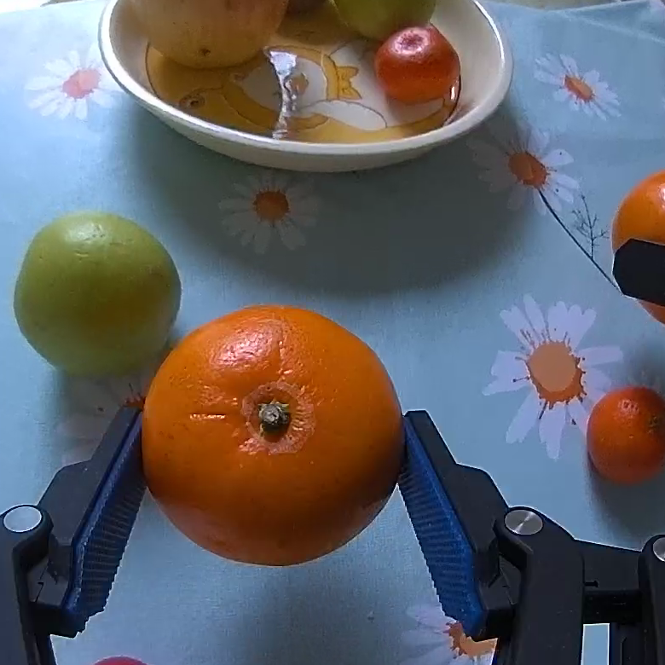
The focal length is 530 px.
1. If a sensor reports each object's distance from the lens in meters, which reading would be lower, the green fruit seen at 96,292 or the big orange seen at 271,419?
the big orange
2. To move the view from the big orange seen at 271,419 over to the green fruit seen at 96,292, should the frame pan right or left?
left
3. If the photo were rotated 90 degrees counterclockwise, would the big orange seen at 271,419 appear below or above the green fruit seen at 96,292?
above
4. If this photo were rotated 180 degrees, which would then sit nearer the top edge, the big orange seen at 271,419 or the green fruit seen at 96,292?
the big orange
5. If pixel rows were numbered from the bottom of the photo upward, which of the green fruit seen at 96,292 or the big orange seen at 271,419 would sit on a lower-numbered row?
the big orange
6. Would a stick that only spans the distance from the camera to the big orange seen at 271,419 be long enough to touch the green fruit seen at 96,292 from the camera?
no
